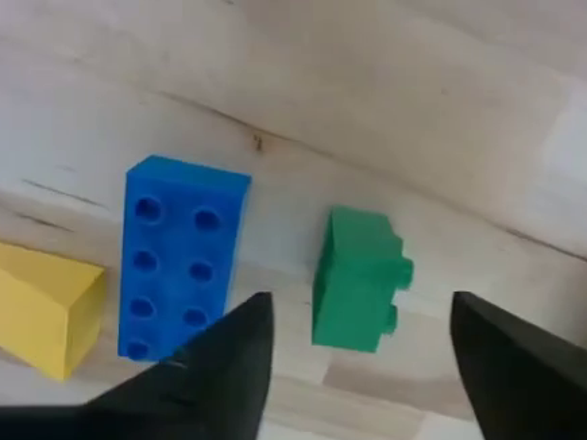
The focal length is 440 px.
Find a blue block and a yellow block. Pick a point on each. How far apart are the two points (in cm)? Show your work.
Blue block: at (185, 196), depth ~ 11.9 cm
Yellow block: at (26, 294), depth ~ 13.2 cm
Gap in the image plane ~ 6.0 cm
Depth gap = 13.2 - 11.9 = 1.3 cm
Distance = sqrt(gap in the image plane**2 + depth gap**2) = sqrt(6.0**2 + 1.3**2) = 6.1 cm
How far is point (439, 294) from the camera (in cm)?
16.0
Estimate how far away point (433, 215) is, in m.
0.15
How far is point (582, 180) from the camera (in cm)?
14.2
